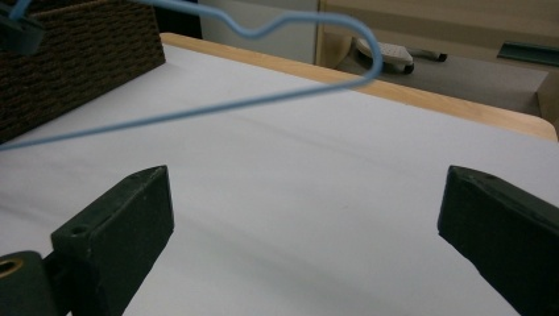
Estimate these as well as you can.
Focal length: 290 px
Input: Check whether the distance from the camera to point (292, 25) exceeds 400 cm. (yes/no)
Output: no
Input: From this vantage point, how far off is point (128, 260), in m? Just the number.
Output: 0.071
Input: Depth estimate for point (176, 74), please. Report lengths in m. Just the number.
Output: 0.490
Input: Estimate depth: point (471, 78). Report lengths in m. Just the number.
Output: 1.712
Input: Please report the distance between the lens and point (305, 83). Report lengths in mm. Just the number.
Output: 459
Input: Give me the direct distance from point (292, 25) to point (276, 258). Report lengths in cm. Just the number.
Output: 147.8
